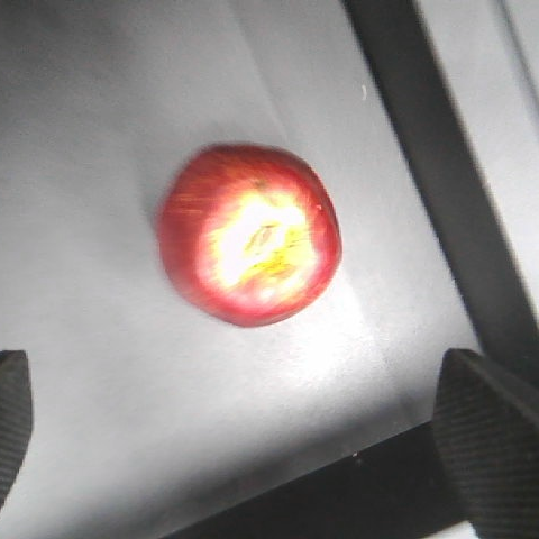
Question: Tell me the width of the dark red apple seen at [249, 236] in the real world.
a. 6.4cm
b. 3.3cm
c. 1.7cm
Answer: a

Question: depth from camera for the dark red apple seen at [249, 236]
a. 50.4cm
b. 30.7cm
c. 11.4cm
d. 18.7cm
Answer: d

